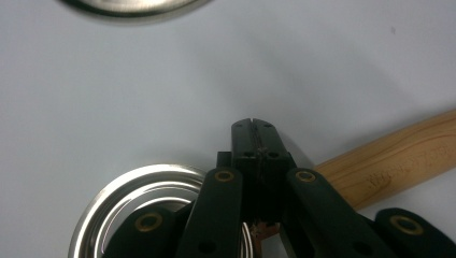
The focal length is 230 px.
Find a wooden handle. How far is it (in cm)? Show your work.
Position in the image: (379, 169)
Opposite edges: (383, 136), (406, 189)
Span in pixels = sqrt((406 - 383)^2 + (189 - 136)^2) = 58 px
Real span ≈ 2.0 cm
Distance from the camera = focal length * real span / span in pixels = 230 * 2.0 / 58 = 7.9 cm
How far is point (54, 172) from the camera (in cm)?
11.5
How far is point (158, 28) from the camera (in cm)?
13.3
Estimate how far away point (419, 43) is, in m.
0.124
